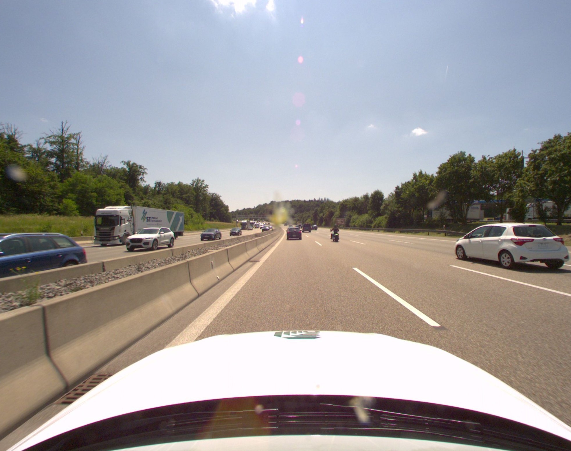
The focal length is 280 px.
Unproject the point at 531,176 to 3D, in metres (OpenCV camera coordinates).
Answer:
(25.46, -4.98, 28.27)

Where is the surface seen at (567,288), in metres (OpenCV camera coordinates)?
(6.19, 1.38, 5.98)

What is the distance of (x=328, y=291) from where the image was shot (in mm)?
6459

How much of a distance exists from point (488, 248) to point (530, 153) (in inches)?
1100

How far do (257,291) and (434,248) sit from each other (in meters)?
13.9

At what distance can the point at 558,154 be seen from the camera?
21.5 m

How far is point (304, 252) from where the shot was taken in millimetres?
16339

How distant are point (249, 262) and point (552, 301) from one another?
952 centimetres

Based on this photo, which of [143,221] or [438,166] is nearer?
[143,221]

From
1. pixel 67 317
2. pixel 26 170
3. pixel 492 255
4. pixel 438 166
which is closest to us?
pixel 67 317

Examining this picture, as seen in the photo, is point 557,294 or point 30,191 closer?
point 557,294

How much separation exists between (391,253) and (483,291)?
8.37 m

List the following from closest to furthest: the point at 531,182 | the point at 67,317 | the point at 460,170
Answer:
the point at 67,317 < the point at 531,182 < the point at 460,170

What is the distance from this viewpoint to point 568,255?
23.8ft

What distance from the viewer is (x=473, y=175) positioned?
1459 inches

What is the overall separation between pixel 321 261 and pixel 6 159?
5635 cm

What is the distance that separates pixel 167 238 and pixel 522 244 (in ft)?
71.0

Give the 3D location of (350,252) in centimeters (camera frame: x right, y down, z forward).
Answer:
(367, 149, 1558)

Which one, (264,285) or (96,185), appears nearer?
(264,285)

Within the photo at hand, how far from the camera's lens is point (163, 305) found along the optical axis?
190 inches

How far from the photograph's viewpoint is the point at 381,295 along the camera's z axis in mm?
5931

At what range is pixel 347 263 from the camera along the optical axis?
11166mm

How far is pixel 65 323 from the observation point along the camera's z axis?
2925mm
